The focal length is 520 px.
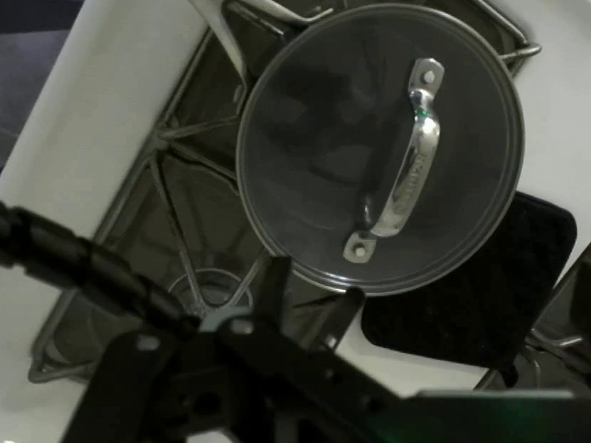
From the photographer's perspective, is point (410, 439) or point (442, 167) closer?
point (410, 439)

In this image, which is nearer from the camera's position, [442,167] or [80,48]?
[442,167]

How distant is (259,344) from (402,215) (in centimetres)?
17.0

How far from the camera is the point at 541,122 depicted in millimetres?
426

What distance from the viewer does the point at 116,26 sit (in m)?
0.357

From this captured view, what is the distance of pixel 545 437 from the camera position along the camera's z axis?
83 mm

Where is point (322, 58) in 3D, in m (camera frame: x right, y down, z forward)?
(0.014, -0.085, 0.271)

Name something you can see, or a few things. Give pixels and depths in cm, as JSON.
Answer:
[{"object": "lid", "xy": [317, 141], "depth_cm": 29.1}]

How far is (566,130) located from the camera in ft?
1.415

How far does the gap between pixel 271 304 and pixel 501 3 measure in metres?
0.355

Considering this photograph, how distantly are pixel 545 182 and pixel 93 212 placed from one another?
0.377m

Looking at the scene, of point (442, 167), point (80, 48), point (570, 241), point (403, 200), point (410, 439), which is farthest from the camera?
point (570, 241)

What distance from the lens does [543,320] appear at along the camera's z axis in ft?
1.675

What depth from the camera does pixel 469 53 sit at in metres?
0.279

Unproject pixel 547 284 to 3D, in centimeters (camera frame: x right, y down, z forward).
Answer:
(23.7, 6.0, 47.4)

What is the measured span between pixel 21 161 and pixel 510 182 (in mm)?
328

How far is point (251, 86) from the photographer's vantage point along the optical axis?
27.8 cm

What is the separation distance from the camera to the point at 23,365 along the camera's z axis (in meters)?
0.440
